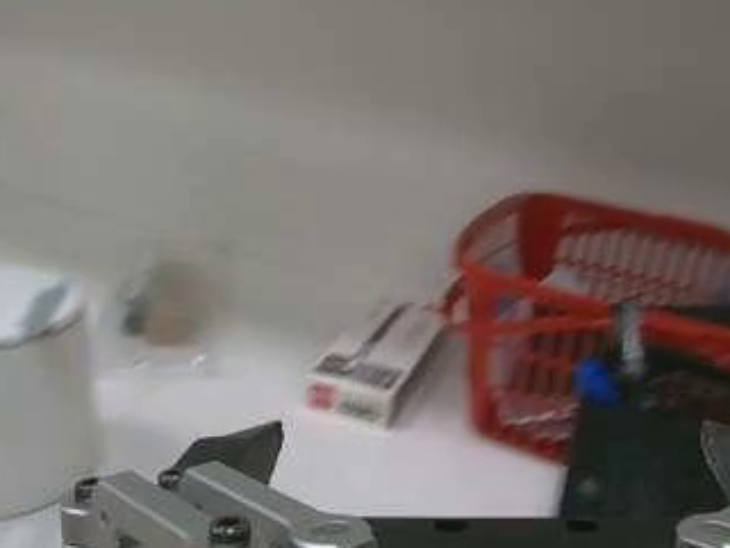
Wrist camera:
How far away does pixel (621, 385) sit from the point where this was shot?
Estimated at 0.401 m.

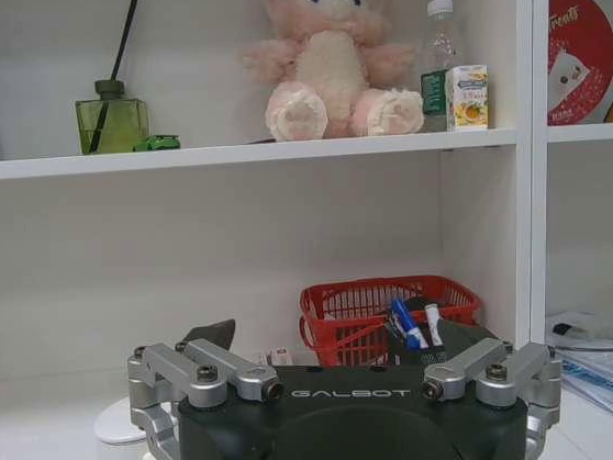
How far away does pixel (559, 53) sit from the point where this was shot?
Estimated at 0.643 m.

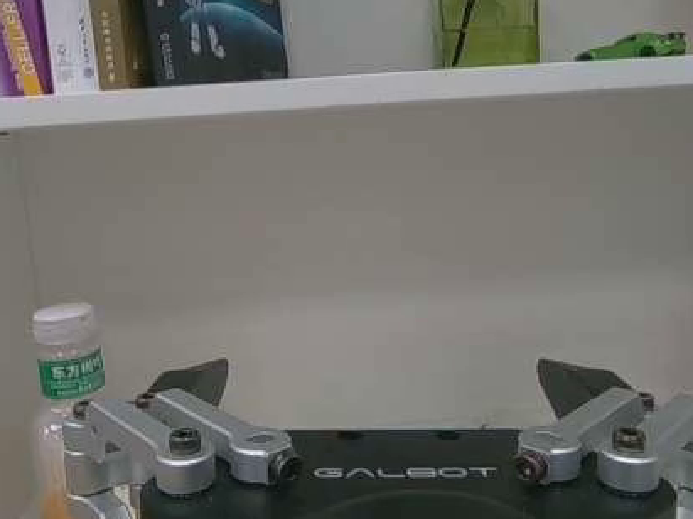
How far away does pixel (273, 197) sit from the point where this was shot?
Estimated at 0.649 m.

